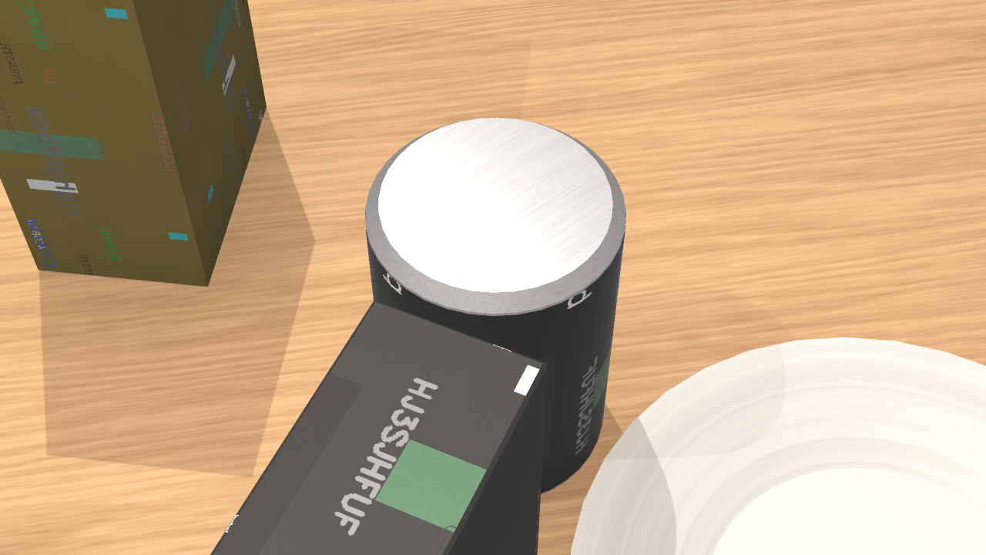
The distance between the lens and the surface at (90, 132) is four hundred forty-one millimetres.
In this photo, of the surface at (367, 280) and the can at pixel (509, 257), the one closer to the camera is the can at pixel (509, 257).
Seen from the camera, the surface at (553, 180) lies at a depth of three hundred eighty-four millimetres.
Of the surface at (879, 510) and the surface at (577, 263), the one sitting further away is the surface at (879, 510).
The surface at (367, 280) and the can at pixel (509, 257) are one hundred forty-six millimetres apart.
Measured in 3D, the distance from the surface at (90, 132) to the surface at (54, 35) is forty-one millimetres.
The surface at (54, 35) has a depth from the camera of four hundred nine millimetres.
